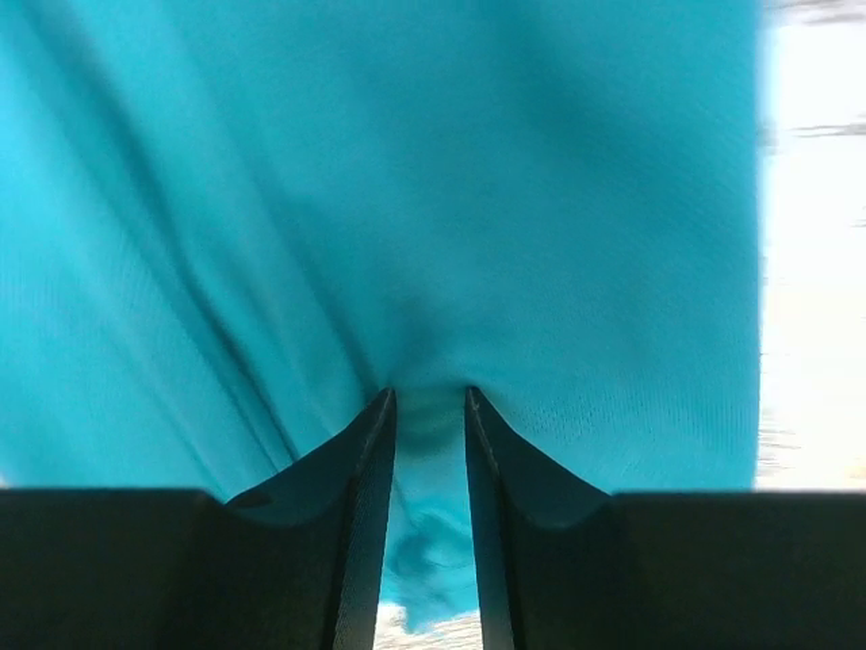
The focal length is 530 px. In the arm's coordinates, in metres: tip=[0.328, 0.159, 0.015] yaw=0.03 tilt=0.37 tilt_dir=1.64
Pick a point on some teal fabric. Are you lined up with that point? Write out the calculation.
Teal fabric: at (278, 210)
Where the gripper would land: (429, 390)
Error right in the picture ≈ -0.036 m
Error up in the picture ≈ 0.052 m
Picture right, in the arm's axes = (cos(yaw), sin(yaw)) = (cos(0.03), sin(0.03)) = (1.000, 0.030)
Picture up, in the arm's axes = (-sin(yaw), cos(yaw)) = (-0.030, 1.000)
Move = error right × picture right + error up × picture up = -0.036 × (1.000, 0.030) + 0.052 × (-0.030, 1.000) = (-0.038, 0.051) m
New position = tip + move = (0.328, 0.159) + (-0.038, 0.051) = (0.290, 0.210) m
Distance to move = √((-0.038)² + 0.051²) = 0.064 m
Lined up (within 0.02 m)? 0.064 ≥ 0.02, so no
